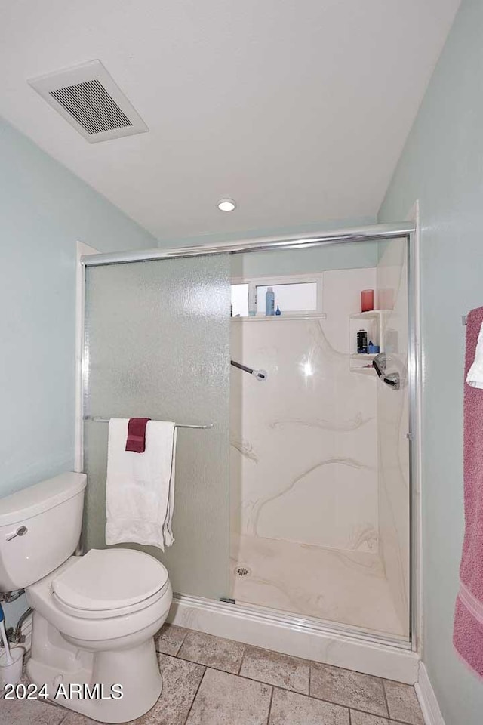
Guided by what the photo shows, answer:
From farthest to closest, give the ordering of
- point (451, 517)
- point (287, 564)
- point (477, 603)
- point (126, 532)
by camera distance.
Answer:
point (287, 564) → point (126, 532) → point (451, 517) → point (477, 603)

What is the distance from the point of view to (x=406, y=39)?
1.04m

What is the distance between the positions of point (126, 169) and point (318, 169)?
38.9 inches

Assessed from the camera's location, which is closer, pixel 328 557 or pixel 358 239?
pixel 358 239

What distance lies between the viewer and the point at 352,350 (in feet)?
7.39

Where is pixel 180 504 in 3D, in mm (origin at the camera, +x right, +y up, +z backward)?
(-310, -725, -1697)

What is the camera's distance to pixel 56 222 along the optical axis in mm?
1677

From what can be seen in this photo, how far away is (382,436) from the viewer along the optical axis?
6.79 feet

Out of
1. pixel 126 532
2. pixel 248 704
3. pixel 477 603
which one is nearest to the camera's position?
pixel 477 603

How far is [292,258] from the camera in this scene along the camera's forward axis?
2398mm

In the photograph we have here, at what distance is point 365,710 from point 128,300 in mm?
2030

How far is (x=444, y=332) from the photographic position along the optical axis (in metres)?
1.10

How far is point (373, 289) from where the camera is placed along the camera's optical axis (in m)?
2.22

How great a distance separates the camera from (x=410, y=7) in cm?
95

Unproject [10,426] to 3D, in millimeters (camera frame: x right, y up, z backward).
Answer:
(-1001, -276, -1440)

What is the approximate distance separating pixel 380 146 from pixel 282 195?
596 mm

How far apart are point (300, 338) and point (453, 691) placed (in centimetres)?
177

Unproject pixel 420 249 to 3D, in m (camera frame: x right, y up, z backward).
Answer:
(0.72, 0.45, -1.34)

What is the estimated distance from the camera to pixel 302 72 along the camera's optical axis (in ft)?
3.82

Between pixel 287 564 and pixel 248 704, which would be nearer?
pixel 248 704

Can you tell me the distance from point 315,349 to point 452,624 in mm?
1566

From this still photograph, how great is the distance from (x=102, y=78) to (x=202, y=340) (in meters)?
1.05

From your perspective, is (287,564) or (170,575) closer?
(170,575)
